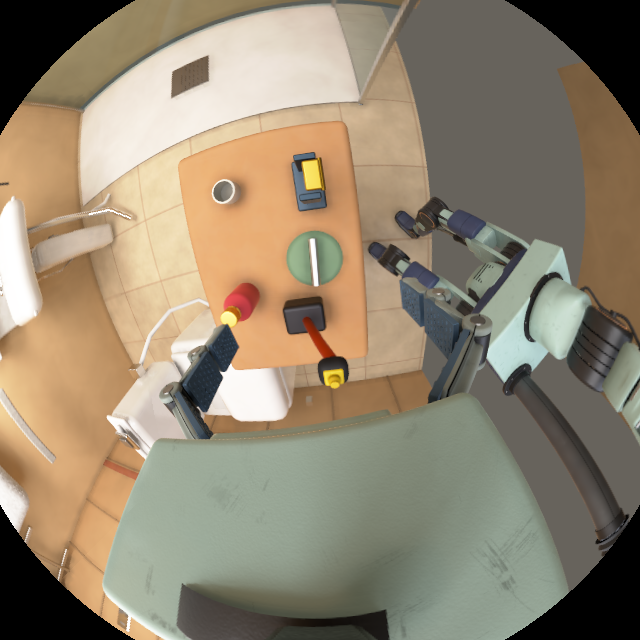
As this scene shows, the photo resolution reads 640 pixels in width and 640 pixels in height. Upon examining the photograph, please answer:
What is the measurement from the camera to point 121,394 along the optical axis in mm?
1373

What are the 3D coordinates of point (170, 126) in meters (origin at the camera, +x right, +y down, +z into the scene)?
(-0.936, -1.211, 0.783)

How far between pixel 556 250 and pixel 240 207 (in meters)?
0.644

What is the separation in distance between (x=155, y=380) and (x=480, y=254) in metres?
1.319

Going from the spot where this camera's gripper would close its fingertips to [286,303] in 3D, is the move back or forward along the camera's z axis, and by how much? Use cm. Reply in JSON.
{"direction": "forward", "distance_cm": 31.7}

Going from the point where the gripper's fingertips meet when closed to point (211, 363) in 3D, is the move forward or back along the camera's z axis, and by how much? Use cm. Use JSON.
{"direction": "back", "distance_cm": 3.5}

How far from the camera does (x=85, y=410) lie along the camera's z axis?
0.924m

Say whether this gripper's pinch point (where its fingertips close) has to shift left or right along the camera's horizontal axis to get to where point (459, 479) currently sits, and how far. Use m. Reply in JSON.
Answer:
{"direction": "right", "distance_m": 0.029}

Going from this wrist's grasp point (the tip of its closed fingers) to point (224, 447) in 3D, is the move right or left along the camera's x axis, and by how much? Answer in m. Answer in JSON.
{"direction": "left", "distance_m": 0.019}

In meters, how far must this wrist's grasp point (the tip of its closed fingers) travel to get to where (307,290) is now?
0.340

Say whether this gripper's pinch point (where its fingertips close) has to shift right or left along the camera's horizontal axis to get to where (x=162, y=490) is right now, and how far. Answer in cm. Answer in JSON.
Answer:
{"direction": "left", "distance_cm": 3.4}

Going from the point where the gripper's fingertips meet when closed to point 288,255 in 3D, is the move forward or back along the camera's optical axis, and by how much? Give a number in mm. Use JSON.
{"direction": "forward", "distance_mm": 287}

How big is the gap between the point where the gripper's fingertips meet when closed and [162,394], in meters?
0.120

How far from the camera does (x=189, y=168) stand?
36.0cm

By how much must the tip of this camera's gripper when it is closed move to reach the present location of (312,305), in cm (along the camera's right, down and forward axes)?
(-1.1, -2.7, 29.4)

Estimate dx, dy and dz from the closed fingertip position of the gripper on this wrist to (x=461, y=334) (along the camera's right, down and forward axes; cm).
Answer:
(6.7, 1.0, -8.5)

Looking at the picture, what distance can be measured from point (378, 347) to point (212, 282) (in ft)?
4.215

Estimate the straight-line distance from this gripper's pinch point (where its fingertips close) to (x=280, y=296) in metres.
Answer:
0.353

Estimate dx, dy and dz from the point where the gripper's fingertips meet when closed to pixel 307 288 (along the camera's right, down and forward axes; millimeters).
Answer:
(-24, -68, 331)

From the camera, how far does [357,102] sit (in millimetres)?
815
